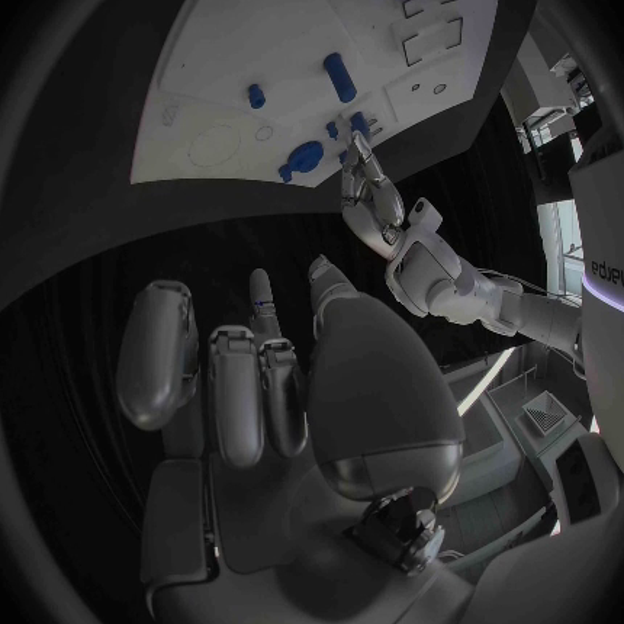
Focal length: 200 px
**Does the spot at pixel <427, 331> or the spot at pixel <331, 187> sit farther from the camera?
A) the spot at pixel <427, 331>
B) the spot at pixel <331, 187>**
A

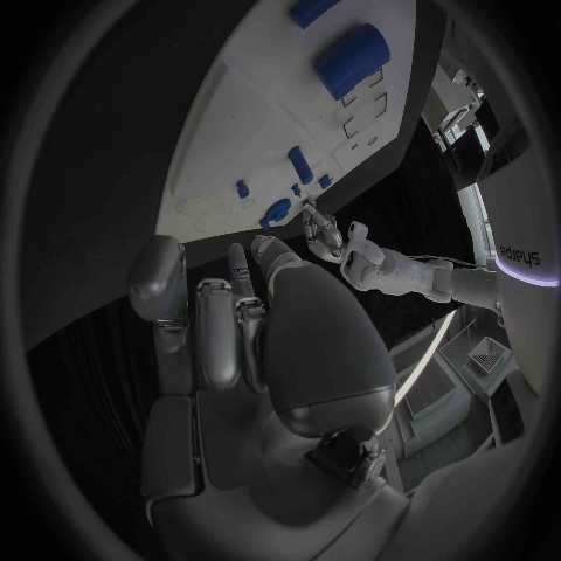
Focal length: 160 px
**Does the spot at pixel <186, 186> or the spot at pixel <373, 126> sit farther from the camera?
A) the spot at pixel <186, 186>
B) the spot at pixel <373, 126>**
B

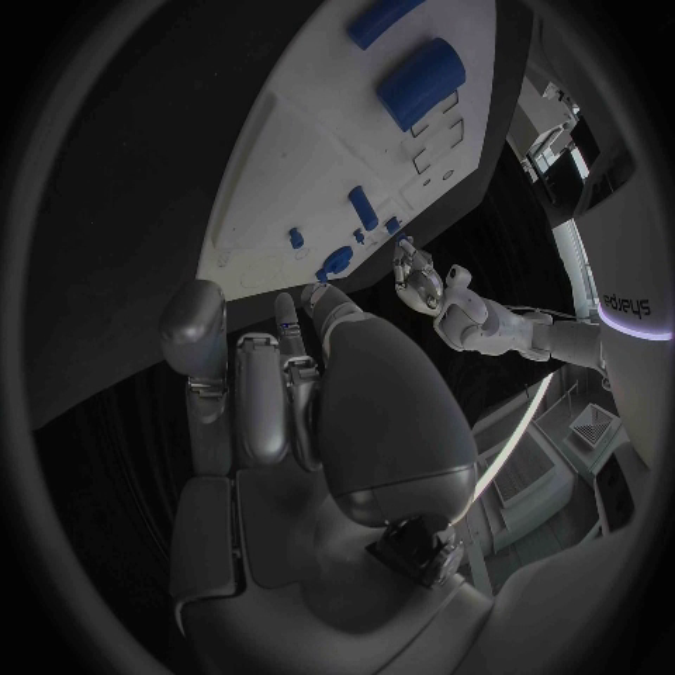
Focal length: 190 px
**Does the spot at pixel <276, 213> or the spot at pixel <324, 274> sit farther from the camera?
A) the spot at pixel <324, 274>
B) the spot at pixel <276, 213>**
A

